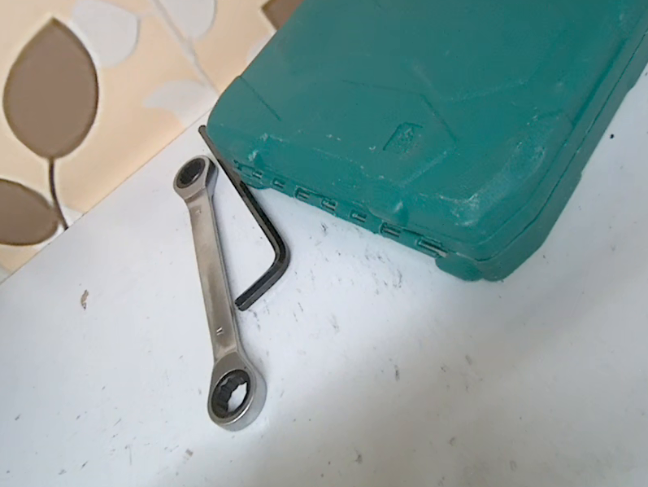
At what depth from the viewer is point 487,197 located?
0.773ft

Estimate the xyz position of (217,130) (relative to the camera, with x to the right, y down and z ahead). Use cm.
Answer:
(-7.1, -7.2, 38.2)

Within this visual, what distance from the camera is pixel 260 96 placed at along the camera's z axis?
1.230ft

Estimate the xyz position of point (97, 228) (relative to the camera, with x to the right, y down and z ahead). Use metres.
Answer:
(-0.207, -0.013, 0.521)

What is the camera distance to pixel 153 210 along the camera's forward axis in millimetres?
487

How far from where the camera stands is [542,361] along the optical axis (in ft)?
0.79

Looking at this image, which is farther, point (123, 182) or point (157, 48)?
point (123, 182)

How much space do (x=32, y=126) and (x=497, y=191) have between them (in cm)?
40.6

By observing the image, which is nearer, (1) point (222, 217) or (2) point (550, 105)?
(2) point (550, 105)

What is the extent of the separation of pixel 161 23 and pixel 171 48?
0.02 meters

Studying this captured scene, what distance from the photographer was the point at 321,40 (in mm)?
381

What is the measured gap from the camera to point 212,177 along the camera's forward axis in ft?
1.50

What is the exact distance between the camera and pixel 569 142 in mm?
249

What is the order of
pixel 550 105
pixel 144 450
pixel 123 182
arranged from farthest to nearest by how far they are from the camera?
pixel 123 182
pixel 144 450
pixel 550 105

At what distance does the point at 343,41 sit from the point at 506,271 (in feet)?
0.63

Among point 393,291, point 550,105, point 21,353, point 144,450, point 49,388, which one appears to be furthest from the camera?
point 21,353

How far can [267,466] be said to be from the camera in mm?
285

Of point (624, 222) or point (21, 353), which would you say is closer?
point (624, 222)

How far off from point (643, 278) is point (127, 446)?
0.30 metres

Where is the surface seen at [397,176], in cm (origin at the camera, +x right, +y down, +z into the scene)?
(3.7, -3.1, 26.9)

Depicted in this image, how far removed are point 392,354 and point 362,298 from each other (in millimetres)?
42

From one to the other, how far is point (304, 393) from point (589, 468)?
14.5cm

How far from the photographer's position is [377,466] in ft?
0.83
